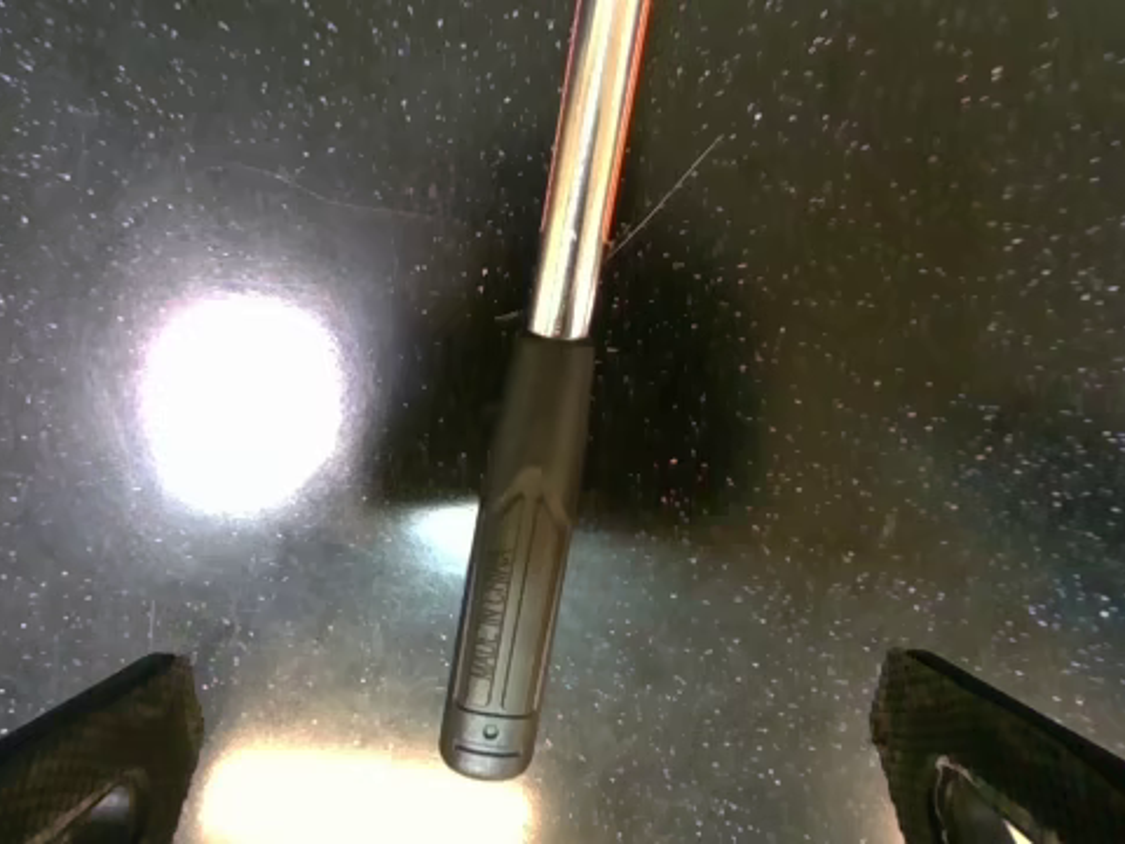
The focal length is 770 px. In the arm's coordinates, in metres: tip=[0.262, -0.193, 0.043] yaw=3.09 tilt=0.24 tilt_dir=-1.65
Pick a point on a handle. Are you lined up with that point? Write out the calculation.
Handle: at (509, 610)
Spot straight below the gripper: (540, 579)
Offset right in the picture ~ -0.005 m
Offset up in the picture ~ -0.005 m
Picture right, in the arm's axes = (cos(yaw), sin(yaw)) = (cos(3.09), sin(3.09)) = (-0.999, 0.052)
Picture up, in the arm's axes = (-sin(yaw), cos(yaw)) = (-0.052, -0.999)
Move = offset right * picture right + offset up * picture up = -0.005 * (-0.999, 0.052) + (-0.005) * (-0.052, -0.999) = (0.005, 0.005) m
Target = tip + move = (0.262, -0.193) + (0.005, 0.005) = (0.267, -0.188) m
Length of the move = sqrt(0.005**2 + 0.005**2) = 0.007 m
Lined up (within 0.02 m)? 0.007 < 0.02, so yes
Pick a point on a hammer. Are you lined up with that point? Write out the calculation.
Hammer: at (542, 399)
Spot straight below the gripper: (540, 579)
Offset right in the picture ~ 0.000 m
Offset up in the picture ~ 0.030 m
Picture right, in the arm's axes = (cos(yaw), sin(yaw)) = (cos(3.09), sin(3.09)) = (-0.999, 0.052)
Picture up, in the arm's axes = (-sin(yaw), cos(yaw)) = (-0.052, -0.999)
Move = offset right * picture right + offset up * picture up = 0.000 * (-0.999, 0.052) + 0.030 * (-0.052, -0.999) = (-0.002, -0.030) m
Target = tip + move = (0.262, -0.193) + (-0.002, -0.030) = (0.260, -0.223) m
Length of the move = sqrt((-0.002)**2 + (-0.030)**2) = 0.030 m
Lined up (within 0.02 m)? 0.030 >= 0.02, so no
